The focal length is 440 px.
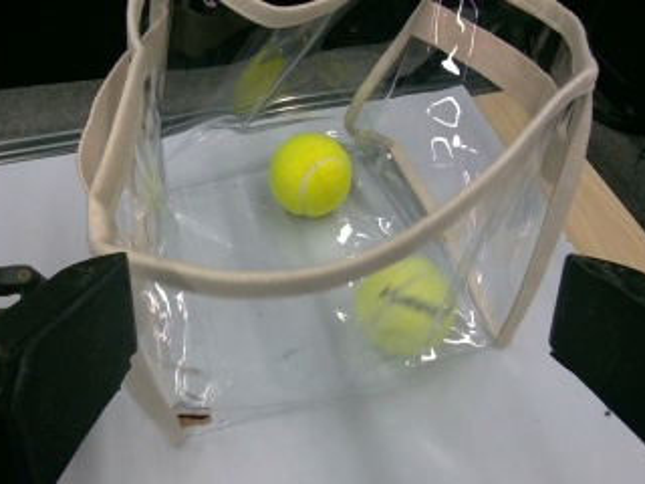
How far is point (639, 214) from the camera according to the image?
1.25m

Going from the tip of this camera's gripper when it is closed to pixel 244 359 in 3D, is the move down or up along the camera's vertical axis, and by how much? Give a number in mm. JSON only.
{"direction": "down", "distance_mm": 78}

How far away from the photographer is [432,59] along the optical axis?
34.4 centimetres

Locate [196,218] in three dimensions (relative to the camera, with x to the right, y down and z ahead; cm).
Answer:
(-10.7, -2.0, 36.7)

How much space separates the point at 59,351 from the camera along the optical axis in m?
0.06

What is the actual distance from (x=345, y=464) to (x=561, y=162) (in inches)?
8.67

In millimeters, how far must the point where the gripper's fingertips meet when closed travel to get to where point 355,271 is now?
7

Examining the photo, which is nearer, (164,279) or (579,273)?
(579,273)

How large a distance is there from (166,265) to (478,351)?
0.28m

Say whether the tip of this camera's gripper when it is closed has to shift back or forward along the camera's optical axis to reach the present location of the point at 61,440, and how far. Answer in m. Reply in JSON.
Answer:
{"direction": "back", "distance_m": 0.051}

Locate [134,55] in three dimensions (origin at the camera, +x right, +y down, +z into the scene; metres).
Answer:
(-0.071, -0.070, 0.162)

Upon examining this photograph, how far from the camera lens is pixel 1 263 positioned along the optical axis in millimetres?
328

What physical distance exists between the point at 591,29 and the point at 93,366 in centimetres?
155.6

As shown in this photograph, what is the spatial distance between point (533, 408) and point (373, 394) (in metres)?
0.11

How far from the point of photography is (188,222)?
0.36 meters

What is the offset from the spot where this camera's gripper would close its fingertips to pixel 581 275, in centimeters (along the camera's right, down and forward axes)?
(4.5, 0.0, -2.8)

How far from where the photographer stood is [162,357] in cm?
30.5

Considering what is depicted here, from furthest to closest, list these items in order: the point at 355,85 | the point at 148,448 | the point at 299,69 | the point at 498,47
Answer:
the point at 355,85 → the point at 299,69 → the point at 498,47 → the point at 148,448

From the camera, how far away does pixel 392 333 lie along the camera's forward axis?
33.2cm

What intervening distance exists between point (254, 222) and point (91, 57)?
1.06 meters

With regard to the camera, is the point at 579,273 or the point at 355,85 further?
the point at 355,85

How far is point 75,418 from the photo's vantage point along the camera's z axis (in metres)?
0.07

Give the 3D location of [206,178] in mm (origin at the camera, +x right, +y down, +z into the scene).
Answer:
(-104, -57, 388)

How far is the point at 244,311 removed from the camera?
330 mm

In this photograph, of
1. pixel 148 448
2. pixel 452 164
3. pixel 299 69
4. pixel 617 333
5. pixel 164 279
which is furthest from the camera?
pixel 452 164

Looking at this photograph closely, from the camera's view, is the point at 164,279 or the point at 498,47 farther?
the point at 498,47

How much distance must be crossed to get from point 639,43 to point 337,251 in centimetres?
135.4
